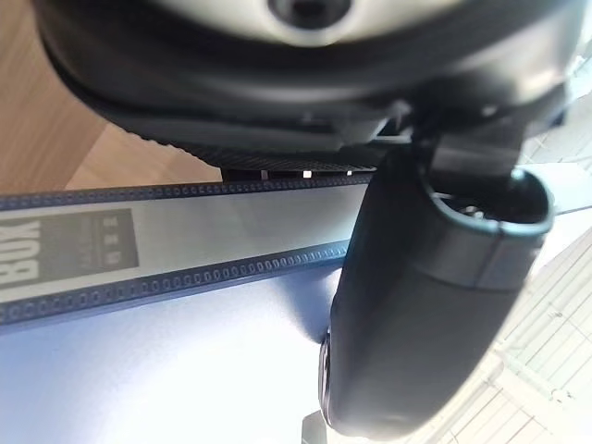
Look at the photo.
Input: Judge whether the folder at column 139, row 351 lies more than 150 mm away from the camera.
Output: no
Input: For the log: distance between the surface at column 62, row 205 and the folder at column 139, row 351?
Output: approximately 39 mm
Input: Check: the surface at column 219, row 273 nearer than 100 mm to camera?
Output: yes
Input: What's the distance from my viewpoint to the surface at column 326, row 215?
Output: approximately 88 mm
Input: The surface at column 62, row 205 is how far from the camera?
Output: approximately 60 mm
